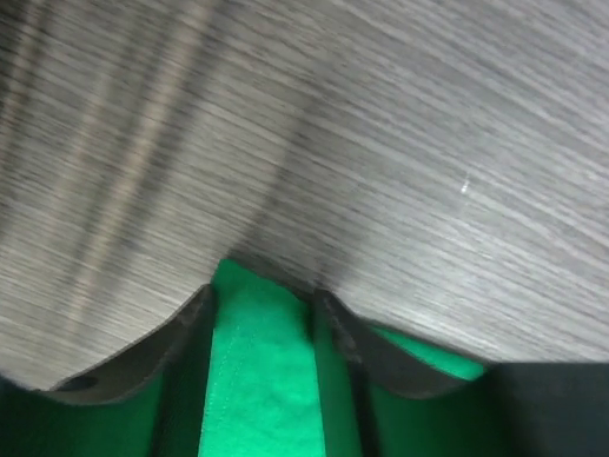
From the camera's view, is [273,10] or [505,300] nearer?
[273,10]

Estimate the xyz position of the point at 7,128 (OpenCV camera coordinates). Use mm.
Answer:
(-86, -29, 128)

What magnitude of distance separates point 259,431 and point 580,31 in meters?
0.163

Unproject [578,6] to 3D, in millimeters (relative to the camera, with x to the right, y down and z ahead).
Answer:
(65, -53, 115)

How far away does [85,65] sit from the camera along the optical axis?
121mm

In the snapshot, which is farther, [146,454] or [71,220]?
[71,220]

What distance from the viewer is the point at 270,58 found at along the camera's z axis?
120 mm

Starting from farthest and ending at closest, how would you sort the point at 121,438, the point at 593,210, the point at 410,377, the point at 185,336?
the point at 593,210 → the point at 185,336 → the point at 410,377 → the point at 121,438

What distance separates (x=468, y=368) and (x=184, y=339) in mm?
109

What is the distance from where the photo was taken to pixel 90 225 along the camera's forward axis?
142mm

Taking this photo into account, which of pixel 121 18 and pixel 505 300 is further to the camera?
pixel 505 300

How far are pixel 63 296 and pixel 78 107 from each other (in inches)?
2.62

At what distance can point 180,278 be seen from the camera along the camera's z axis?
0.150 meters

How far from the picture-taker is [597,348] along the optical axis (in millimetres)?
159

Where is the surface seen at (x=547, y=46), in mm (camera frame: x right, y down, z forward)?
(60, -45, 119)

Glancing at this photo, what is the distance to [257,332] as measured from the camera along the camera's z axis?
0.155 m

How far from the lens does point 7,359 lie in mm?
166

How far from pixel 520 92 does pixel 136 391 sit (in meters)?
0.116

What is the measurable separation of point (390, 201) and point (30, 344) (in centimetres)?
13.9

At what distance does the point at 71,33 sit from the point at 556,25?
0.400ft

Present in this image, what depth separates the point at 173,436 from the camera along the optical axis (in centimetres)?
7.9

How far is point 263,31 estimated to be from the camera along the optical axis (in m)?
0.118

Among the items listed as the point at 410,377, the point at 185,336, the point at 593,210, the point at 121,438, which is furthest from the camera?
the point at 593,210
